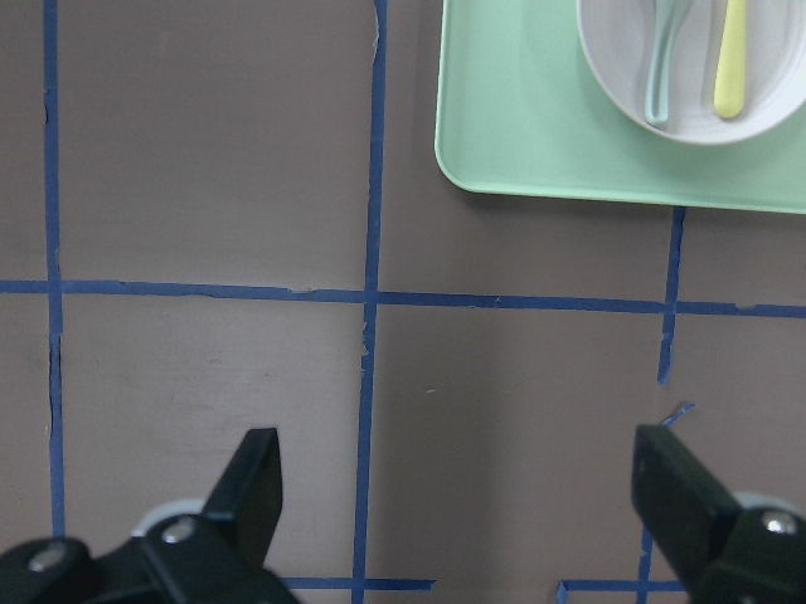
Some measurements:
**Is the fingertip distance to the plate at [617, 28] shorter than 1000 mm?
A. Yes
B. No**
A.

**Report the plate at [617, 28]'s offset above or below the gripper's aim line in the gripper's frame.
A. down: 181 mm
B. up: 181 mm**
B.

